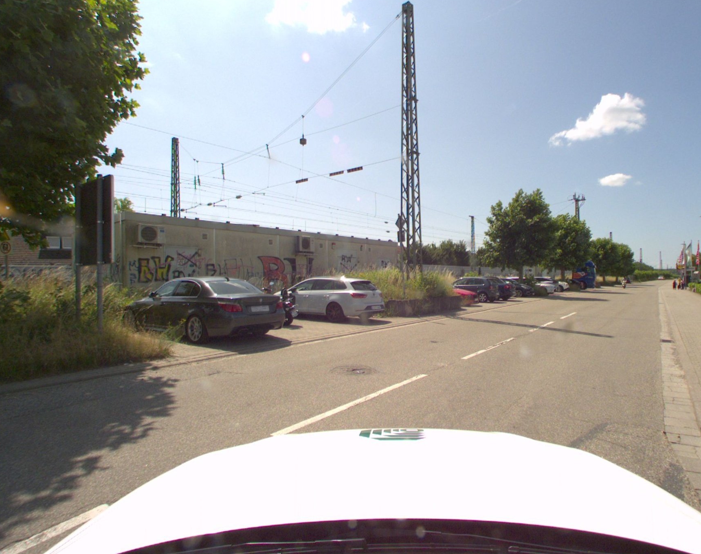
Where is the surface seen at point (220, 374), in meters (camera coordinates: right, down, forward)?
(-2.00, 1.51, 6.43)

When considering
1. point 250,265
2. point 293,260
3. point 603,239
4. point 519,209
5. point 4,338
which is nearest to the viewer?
point 4,338

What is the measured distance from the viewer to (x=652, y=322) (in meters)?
13.0

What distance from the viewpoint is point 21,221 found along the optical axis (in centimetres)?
916

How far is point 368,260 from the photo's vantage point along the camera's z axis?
22.8 m

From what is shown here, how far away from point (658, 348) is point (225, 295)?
965cm

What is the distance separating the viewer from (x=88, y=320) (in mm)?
7543

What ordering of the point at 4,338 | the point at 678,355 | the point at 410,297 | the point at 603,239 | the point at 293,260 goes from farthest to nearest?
the point at 603,239
the point at 293,260
the point at 410,297
the point at 678,355
the point at 4,338

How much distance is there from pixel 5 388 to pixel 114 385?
124cm

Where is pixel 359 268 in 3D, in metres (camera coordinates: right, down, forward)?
(0.61, -0.49, 22.20)

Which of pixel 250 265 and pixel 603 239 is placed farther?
pixel 603 239

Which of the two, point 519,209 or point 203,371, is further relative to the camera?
point 519,209

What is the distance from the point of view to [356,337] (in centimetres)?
1005

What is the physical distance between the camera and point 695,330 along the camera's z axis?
35.5 ft

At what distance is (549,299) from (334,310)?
64.5ft

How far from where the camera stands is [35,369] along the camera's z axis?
609 centimetres

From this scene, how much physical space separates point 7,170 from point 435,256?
211 ft

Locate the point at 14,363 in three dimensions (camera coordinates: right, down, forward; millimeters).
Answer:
(-4609, 1194, 5938)

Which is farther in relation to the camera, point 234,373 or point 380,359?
point 380,359

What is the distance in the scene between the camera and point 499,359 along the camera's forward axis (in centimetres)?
719

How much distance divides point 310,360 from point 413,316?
770 cm

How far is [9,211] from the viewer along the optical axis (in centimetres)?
872

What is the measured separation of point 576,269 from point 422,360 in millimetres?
45045
